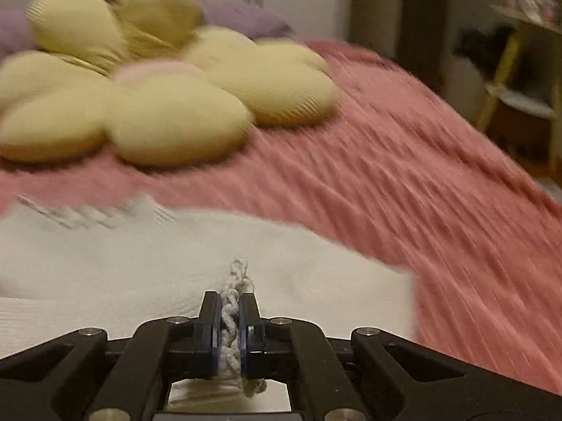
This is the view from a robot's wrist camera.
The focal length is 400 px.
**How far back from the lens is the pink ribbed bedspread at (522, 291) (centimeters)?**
23.5 cm

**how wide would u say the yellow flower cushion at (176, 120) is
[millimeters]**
150 mm

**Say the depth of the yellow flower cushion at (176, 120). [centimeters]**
39.2 cm

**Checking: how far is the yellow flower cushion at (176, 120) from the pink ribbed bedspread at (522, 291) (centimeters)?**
34.7 cm

